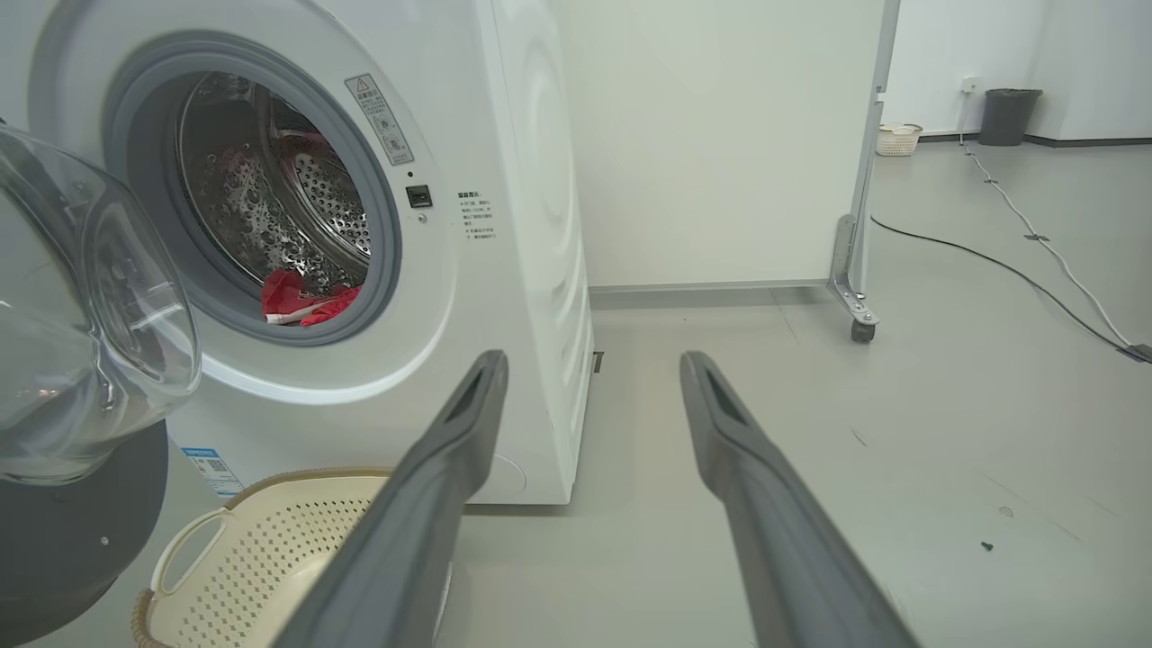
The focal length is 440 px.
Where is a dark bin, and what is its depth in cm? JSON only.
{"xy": [1010, 104], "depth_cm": 203.5}
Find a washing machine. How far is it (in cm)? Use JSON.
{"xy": [318, 82], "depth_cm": 38.9}
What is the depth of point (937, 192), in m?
1.696
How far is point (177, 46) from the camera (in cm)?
38.2
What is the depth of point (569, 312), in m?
0.685
